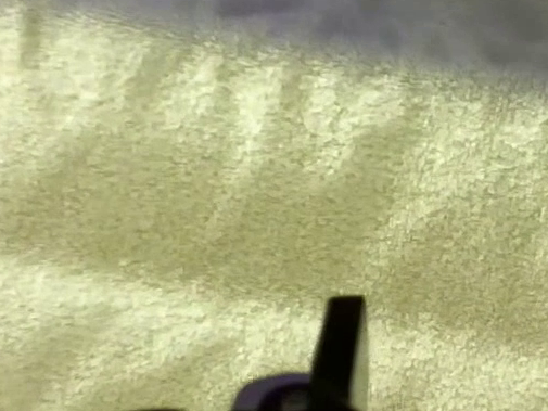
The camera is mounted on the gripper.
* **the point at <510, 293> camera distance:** 33.4 centimetres
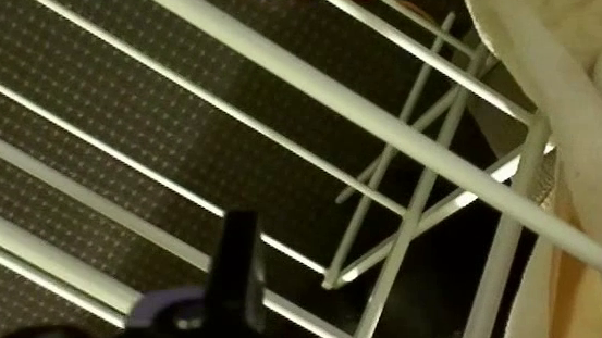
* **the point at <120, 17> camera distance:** 127.6 centimetres
